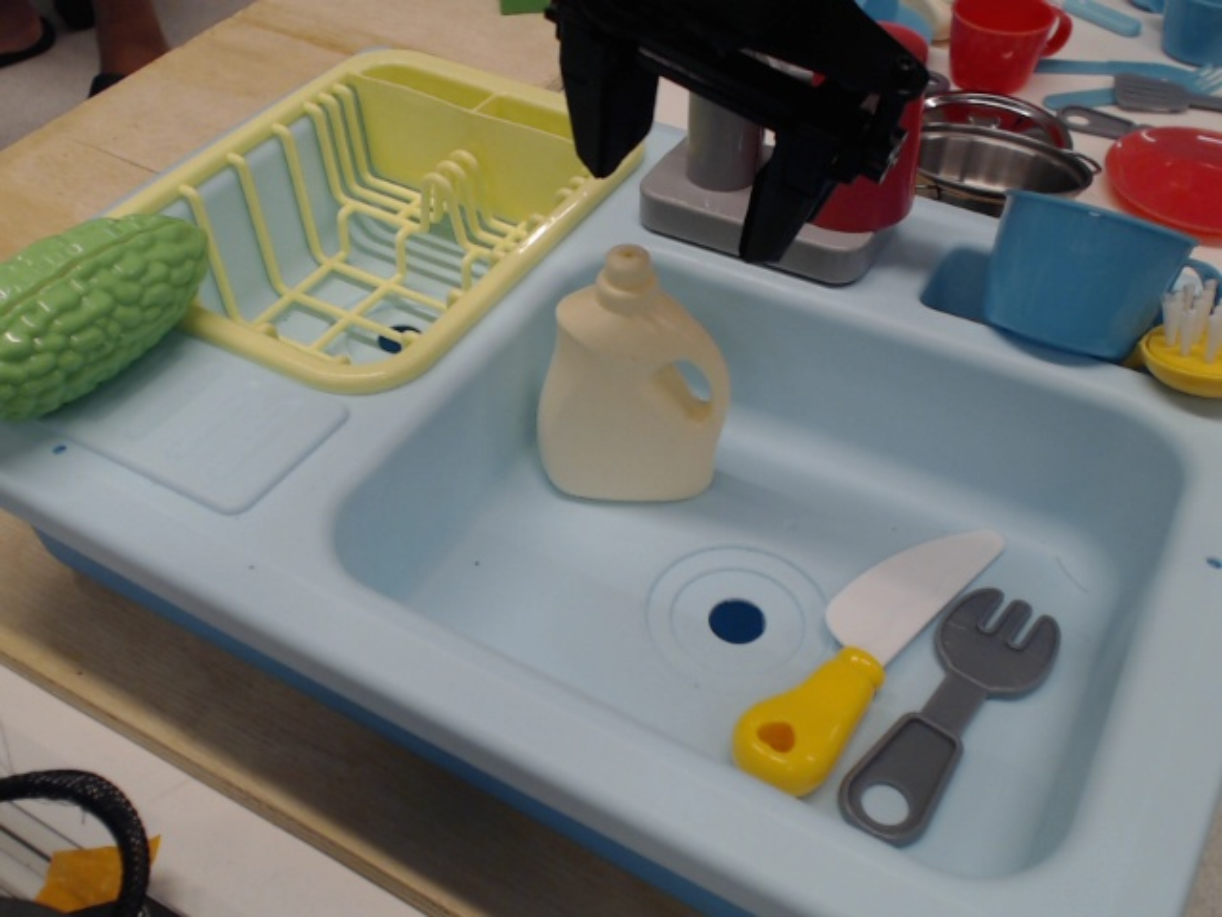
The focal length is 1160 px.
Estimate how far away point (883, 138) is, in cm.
27.0
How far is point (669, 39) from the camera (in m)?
0.285
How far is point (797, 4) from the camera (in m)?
0.267
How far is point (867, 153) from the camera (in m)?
0.270
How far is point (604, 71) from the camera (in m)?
0.304
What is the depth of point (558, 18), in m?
0.290
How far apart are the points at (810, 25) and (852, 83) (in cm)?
1.9
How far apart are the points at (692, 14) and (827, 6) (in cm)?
3.2
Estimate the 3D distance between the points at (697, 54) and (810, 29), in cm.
3.1
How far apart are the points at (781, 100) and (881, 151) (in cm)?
2.7
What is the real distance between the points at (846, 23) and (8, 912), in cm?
27.4
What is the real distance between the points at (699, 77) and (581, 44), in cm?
3.1
